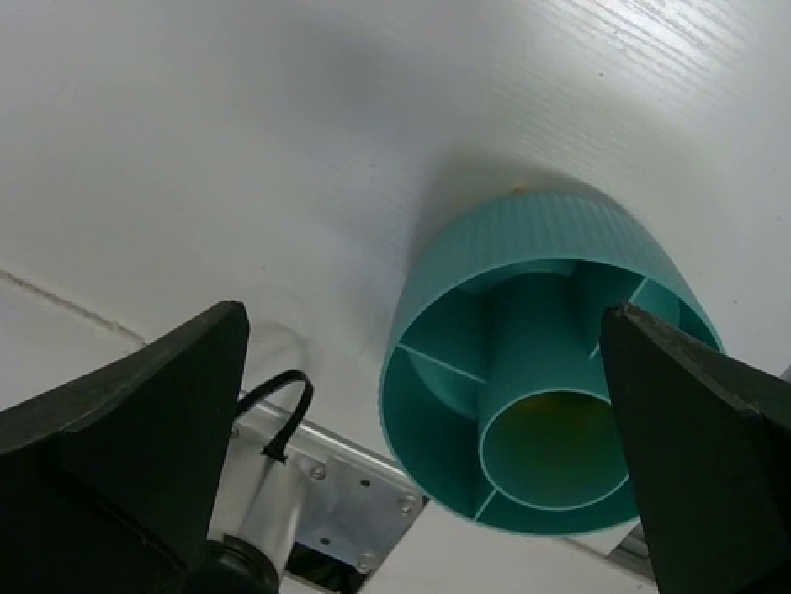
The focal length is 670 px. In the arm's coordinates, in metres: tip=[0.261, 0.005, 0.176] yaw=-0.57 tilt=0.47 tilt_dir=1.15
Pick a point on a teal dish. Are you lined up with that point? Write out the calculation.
Teal dish: at (541, 249)
Where the gripper would land: (455, 116)
Gap right in the image ≈ 0.037 m
Gap up in the image ≈ -0.031 m
Image right, in the arm's axes = (cos(yaw), sin(yaw)) = (cos(-0.57), sin(-0.57)) = (0.842, -0.540)
Image up, in the arm's axes = (-sin(yaw), cos(yaw)) = (0.540, 0.842)
Move = gap right · image right + gap up · image up = 0.037 · (0.842, -0.540) + (-0.031) · (0.540, 0.842) = (0.014, -0.046) m
New position = tip + move = (0.261, 0.005) + (0.014, -0.046) = (0.275, -0.041) m
Distance to move = √(0.014² + (-0.046)²) = 0.048 m
Lined up (within 0.02 m)? 0.048 ≥ 0.02, so no
